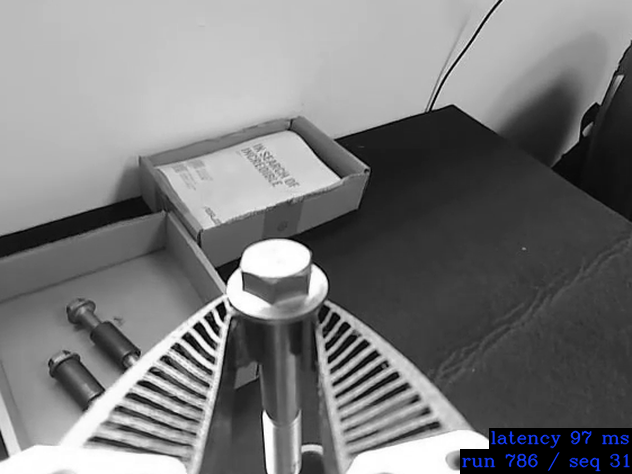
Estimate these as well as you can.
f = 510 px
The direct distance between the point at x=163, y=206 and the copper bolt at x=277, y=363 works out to 360 mm.
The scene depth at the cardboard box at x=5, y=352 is 348 mm.
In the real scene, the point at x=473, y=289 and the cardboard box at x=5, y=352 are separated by 387 mm, point to point.
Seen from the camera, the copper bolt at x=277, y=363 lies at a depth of 123 mm.
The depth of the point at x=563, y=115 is 1006 mm.
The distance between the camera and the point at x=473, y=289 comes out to 490 mm.
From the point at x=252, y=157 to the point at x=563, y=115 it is 759 mm.
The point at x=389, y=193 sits 579 mm from the camera.
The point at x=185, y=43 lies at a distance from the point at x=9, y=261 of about 223 mm.
